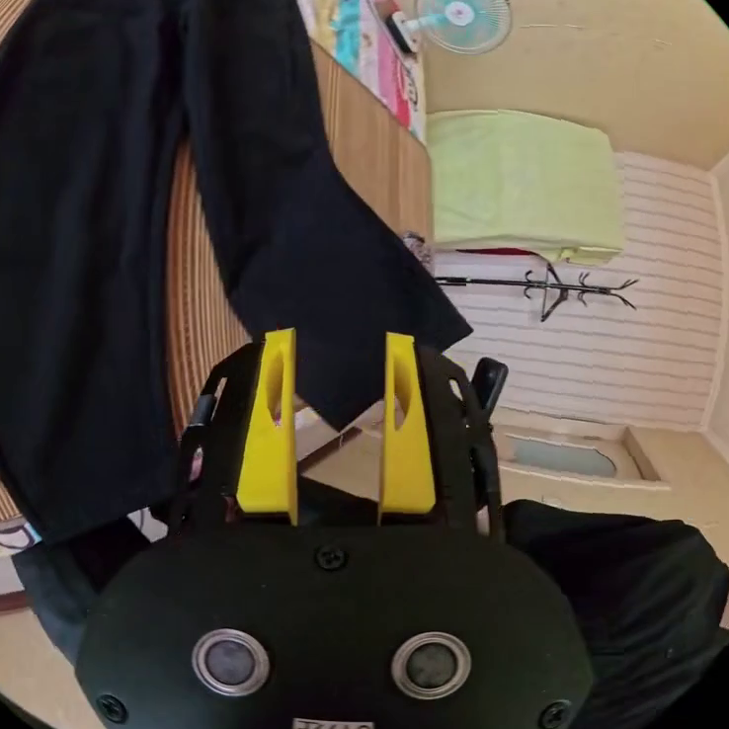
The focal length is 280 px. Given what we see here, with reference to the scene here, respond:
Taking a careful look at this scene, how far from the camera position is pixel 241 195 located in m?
0.294

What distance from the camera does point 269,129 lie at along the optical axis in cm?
28.7

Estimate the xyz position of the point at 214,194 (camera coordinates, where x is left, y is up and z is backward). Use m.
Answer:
(0.176, 0.199, -0.259)

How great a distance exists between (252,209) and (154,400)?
26.9 centimetres

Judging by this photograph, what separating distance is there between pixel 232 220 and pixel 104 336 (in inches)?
8.05

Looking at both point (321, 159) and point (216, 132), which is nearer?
point (216, 132)

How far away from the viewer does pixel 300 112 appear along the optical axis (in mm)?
321

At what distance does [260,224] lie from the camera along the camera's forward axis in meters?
0.330

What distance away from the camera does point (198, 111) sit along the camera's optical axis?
0.193 m

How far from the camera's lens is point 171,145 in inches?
7.68

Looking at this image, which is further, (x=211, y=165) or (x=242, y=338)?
(x=242, y=338)

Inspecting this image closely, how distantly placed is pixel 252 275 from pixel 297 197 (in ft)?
0.468

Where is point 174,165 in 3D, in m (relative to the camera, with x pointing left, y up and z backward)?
(0.214, 0.221, -0.215)

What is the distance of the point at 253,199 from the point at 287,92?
0.202 metres

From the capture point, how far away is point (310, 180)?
0.371 metres

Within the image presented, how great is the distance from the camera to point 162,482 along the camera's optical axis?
25.8 centimetres

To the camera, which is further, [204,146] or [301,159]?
[301,159]

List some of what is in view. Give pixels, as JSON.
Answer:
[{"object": "colourful patterned sheet", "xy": [359, 24]}, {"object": "black pants", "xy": [73, 182]}]
